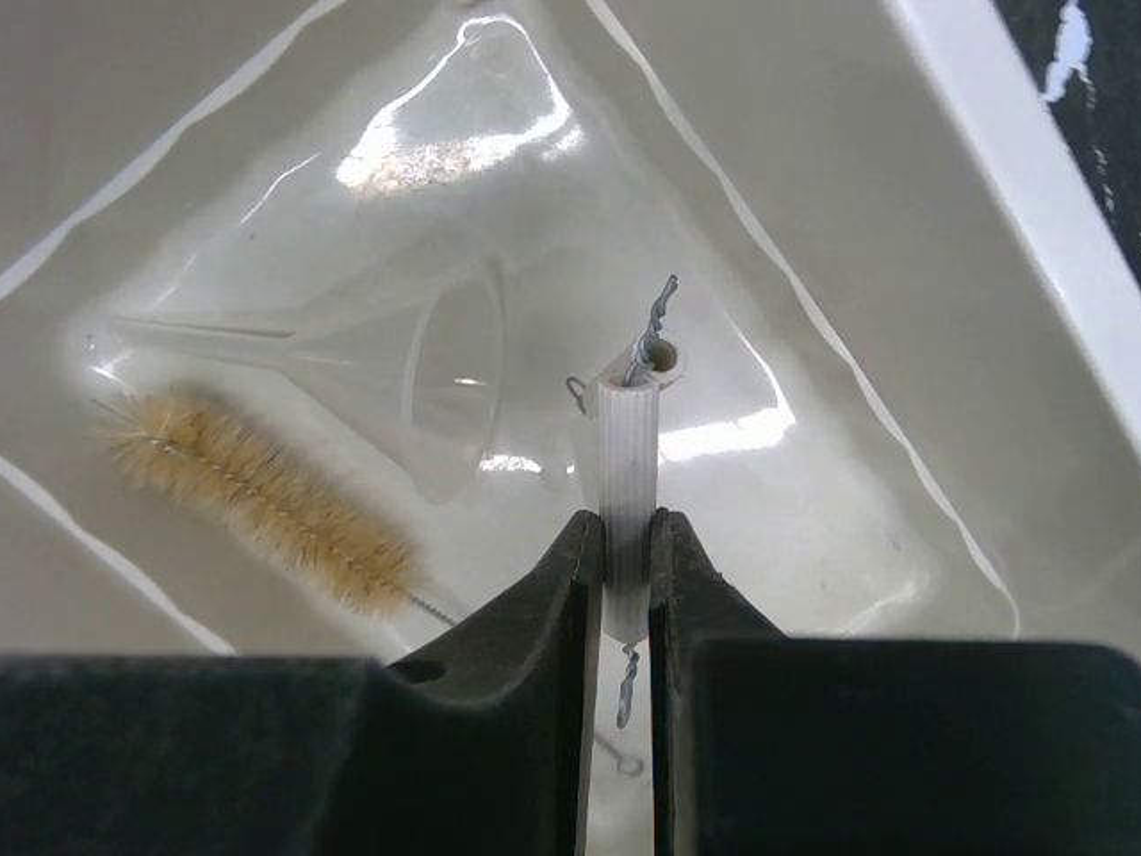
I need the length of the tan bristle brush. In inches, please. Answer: approximately 3.9 inches
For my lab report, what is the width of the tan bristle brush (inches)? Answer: approximately 1.2 inches
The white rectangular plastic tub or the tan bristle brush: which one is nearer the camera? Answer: the white rectangular plastic tub
